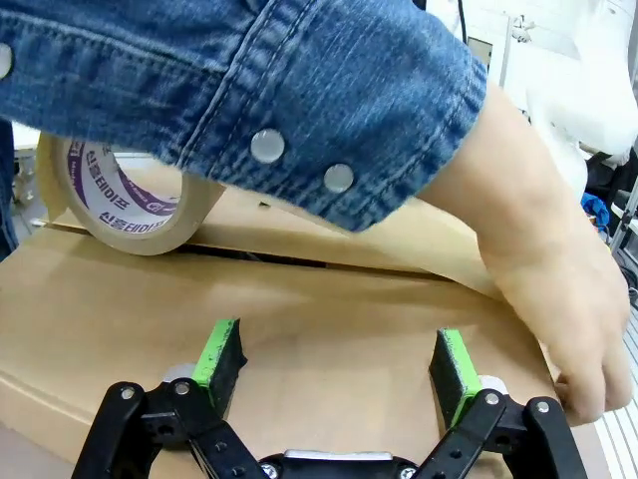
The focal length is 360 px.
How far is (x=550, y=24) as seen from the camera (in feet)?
7.823

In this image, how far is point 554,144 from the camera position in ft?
1.632

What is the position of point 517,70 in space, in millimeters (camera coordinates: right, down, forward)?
(964, -846, 1431)

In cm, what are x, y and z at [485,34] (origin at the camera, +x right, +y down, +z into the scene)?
(144.3, -181.8, 253.2)

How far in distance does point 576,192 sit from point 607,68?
0.716 ft

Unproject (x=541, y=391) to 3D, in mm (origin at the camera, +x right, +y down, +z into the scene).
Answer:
(100, 66, 132)

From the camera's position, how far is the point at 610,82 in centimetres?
37.0

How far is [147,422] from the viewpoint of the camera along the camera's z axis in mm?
91

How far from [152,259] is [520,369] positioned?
0.207 m

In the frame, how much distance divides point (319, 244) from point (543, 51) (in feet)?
5.900

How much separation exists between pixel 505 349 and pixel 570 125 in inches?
19.01

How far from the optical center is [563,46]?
2481 mm

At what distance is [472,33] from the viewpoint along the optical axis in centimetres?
254.6

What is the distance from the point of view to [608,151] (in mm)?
401

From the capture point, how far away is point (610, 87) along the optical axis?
37.1 cm

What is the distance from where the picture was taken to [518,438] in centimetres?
8.5
